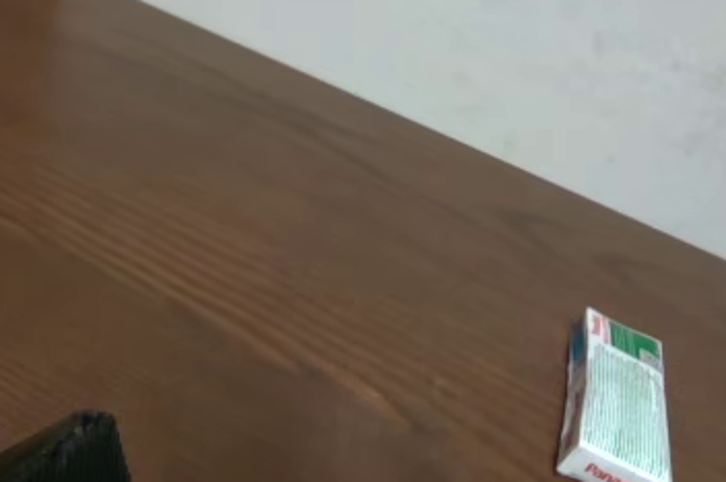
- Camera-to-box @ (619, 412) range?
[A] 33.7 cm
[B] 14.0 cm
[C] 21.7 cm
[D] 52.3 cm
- A
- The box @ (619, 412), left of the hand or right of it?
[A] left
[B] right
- B
